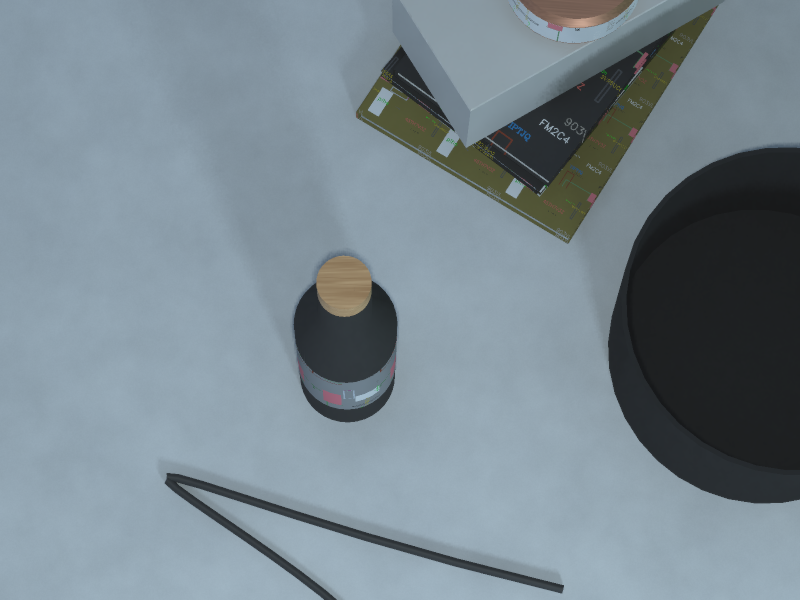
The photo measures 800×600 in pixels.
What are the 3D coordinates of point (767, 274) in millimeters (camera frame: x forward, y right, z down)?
(1565, 235, -16)

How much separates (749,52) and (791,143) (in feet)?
0.221

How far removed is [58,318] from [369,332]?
265mm

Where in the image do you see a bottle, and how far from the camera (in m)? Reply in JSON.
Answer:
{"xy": [346, 342], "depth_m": 1.380}

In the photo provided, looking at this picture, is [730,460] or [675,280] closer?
[730,460]

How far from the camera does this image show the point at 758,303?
156.0 cm

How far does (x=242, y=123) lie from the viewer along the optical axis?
1.590 meters

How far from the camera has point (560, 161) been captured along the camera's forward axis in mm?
1550

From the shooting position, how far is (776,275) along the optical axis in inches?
61.59

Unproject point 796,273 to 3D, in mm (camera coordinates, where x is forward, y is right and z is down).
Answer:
(1565, 254, -17)

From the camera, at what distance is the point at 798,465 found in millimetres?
1534

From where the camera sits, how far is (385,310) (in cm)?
139.8

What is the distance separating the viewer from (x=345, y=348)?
138.5cm

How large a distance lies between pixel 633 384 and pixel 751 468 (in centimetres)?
9.0

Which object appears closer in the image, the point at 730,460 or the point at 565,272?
the point at 730,460

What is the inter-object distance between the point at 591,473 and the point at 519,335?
0.326 ft

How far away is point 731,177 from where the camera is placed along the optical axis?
4.930 feet

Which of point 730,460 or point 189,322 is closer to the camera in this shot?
point 730,460
